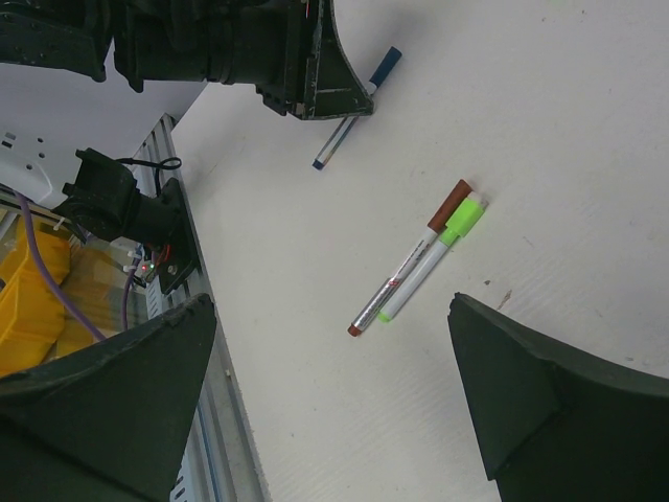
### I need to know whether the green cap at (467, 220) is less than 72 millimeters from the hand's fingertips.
No.

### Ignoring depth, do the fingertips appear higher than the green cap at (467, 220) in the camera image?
No.

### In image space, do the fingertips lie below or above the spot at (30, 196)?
Below.

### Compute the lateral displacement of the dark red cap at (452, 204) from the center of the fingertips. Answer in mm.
84 millimeters to the right.

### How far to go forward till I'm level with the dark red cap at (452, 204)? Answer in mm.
131 millimeters.

